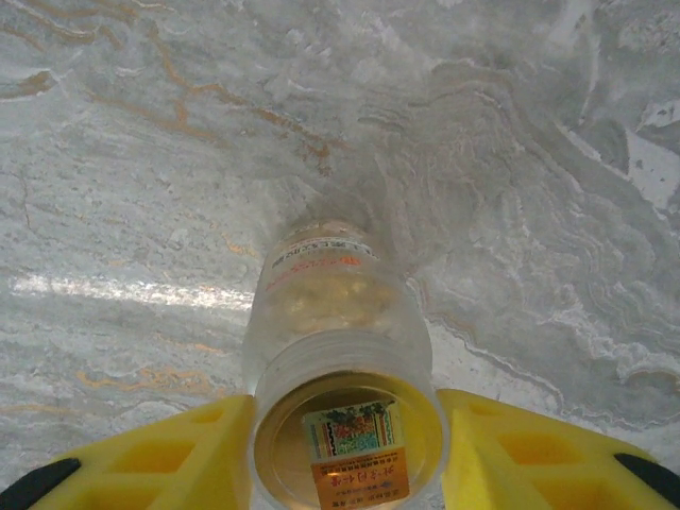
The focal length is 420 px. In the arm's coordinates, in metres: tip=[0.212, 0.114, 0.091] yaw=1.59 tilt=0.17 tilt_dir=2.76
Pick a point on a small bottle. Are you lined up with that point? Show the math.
Small bottle: at (351, 432)
Spot straight below the gripper: (346, 412)
Gap right in the image ≈ 0.000 m
Gap up in the image ≈ 0.004 m
Image right, in the arm's axes = (cos(yaw), sin(yaw)) = (cos(1.59), sin(1.59)) = (-0.019, 1.000)
Image up, in the arm's axes = (-sin(yaw), cos(yaw)) = (-1.000, -0.019)
Move = gap right × image right + gap up × image up = 0.000 × (-0.019, 1.000) + 0.004 × (-1.000, -0.019) = (-0.004, 0.000) m
New position = tip + move = (0.212, 0.114) + (-0.004, 0.000) = (0.208, 0.114) m
Distance to move = √((-0.004)² + 0.000²) = 0.004 m
Lined up (within 0.02 m)? 0.004 < 0.02, so yes
